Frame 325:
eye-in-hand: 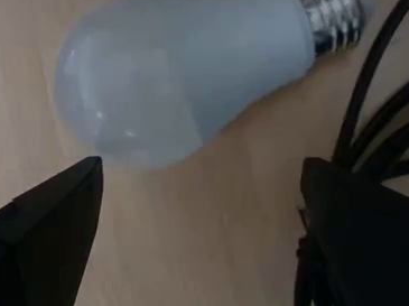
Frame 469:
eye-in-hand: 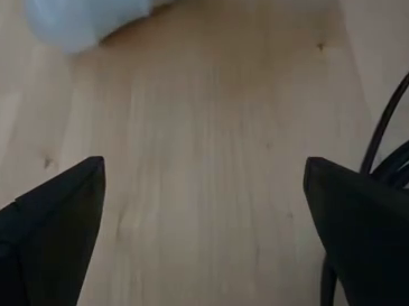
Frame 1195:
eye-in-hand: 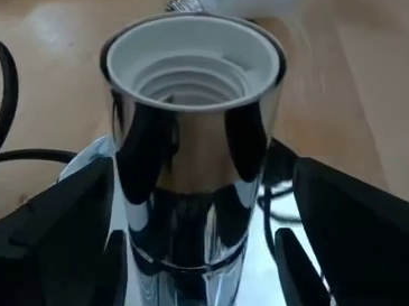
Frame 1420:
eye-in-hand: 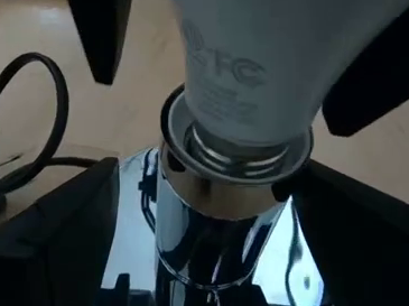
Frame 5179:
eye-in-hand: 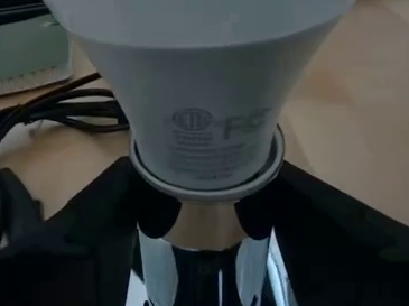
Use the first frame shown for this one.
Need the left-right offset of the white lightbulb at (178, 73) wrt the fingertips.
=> Close to 0.7 cm left.
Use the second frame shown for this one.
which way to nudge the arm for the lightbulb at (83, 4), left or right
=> Should be left.
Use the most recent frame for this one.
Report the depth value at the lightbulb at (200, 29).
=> About 5.3 cm from the camera.
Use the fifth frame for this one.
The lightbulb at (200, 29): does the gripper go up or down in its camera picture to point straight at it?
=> Go up to aim at the lightbulb at (200, 29).
